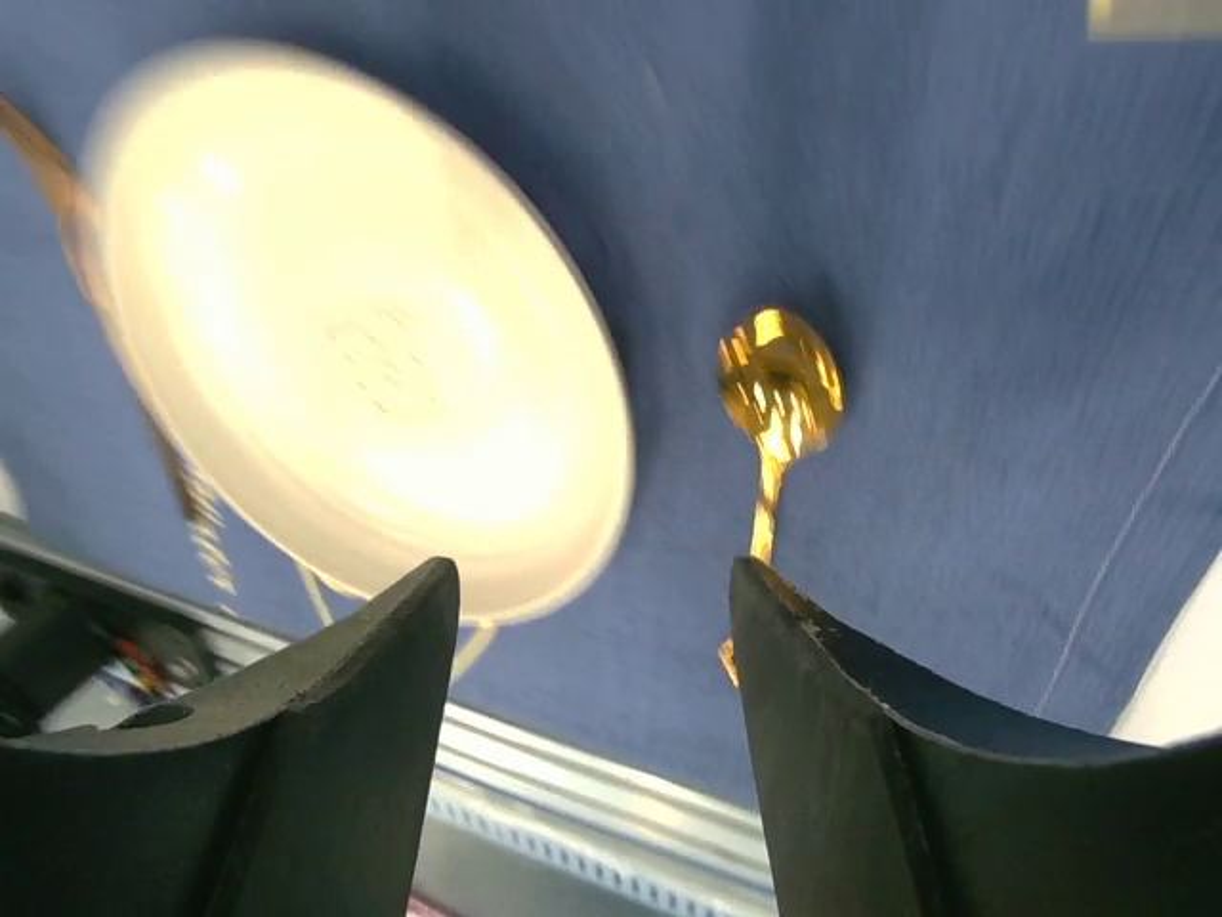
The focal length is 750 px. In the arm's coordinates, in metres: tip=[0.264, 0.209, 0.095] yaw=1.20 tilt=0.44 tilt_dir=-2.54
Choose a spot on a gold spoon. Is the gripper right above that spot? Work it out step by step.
Gold spoon: pixel (778, 377)
Where the gripper would land: (704, 369)
Gap right in the image ~ 0.022 m
Gap up in the image ~ 0.009 m
Image right, in the arm's axes = (cos(yaw), sin(yaw)) = (cos(1.20), sin(1.20)) = (0.362, 0.932)
Image up, in the arm's axes = (-sin(yaw), cos(yaw)) = (-0.932, 0.362)
Move = gap right * image right + gap up * image up = 0.022 * (0.362, 0.932) + 0.009 * (-0.932, 0.362) = (0.000, 0.024) m
New position = tip + move = (0.264, 0.209) + (0.000, 0.024) = (0.264, 0.233) m
Distance to move = sqrt(0.000**2 + 0.024**2) = 0.024 m
Lined up (within 0.02 m)? 0.024 >= 0.02, so no
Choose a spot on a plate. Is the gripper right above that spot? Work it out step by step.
Plate: pixel (358, 329)
Where the gripper would land: (704, 369)
Gap right in the image ~ -0.121 m
Gap up in the image ~ -0.009 m, ignoring height (the point only appears above the landing spot because of the viewpoint)
Image right, in the arm's axes = (cos(yaw), sin(yaw)) = (cos(1.20), sin(1.20)) = (0.362, 0.932)
Image up, in the arm's axes = (-sin(yaw), cos(yaw)) = (-0.932, 0.362)
Move = gap right * image right + gap up * image up = -0.121 * (0.362, 0.932) + (-0.009) * (-0.932, 0.362) = (-0.035, -0.116) m
New position = tip + move = (0.264, 0.209) + (-0.035, -0.116) = (0.229, 0.093) m
Distance to move = sqrt((-0.035)**2 + (-0.116)**2) = 0.121 m
Lined up (within 0.02 m)? 0.121 >= 0.02, so no
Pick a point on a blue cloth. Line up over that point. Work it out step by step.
Blue cloth: pixel (978, 190)
Where the gripper would land: (704, 369)
Gap right in the image ~ 0.058 m
Gap up in the image ~ 0.057 m
Image right, in the arm's axes = (cos(yaw), sin(yaw)) = (cos(1.20), sin(1.20)) = (0.362, 0.932)
Image up, in the arm's axes = (-sin(yaw), cos(yaw)) = (-0.932, 0.362)
Move = gap right * image right + gap up * image up = 0.058 * (0.362, 0.932) + 0.057 * (-0.932, 0.362) = (-0.032, 0.075) m
New position = tip + move = (0.264, 0.209) + (-0.032, 0.075) = (0.232, 0.284) m
Distance to move = sqrt((-0.032)**2 + 0.075**2) = 0.082 m
Lined up before moving (within 0.02 m)? 0.082 >= 0.02, so no
